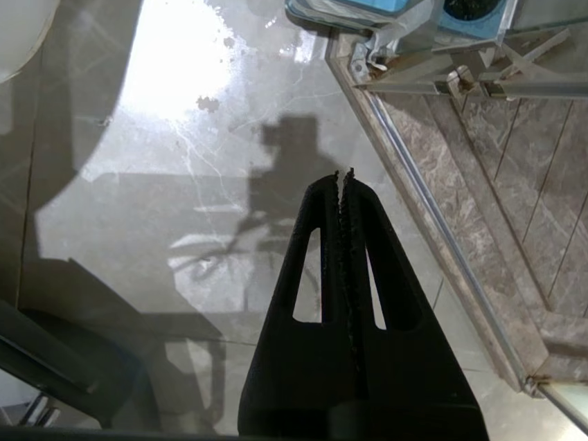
Prompt: Where along the depth axis is the shower threshold rail at pixel (438,226), counting from the camera?
A: 3.108m
B: 1.071m
C: 1.825m
D: 0.629m
Response: D

Prompt: Let me know whether the point at (125,339) is farther from the camera than 1m.
A: No
B: Yes
Response: A

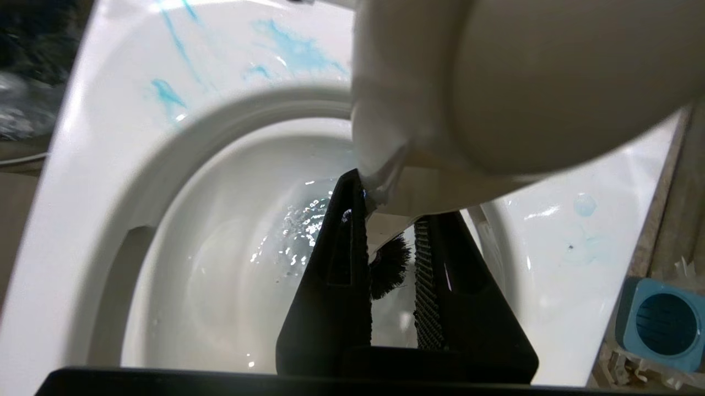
Prompt: Where along the depth axis is the blue brush holder at pixel (658,324), counting from the camera?
A: 0.907m
B: 0.469m
C: 0.125m
D: 0.242m
Response: B

Prompt: Let me know whether the point at (585,267) is farther from the camera than 0.1m.
A: Yes
B: No
Response: A

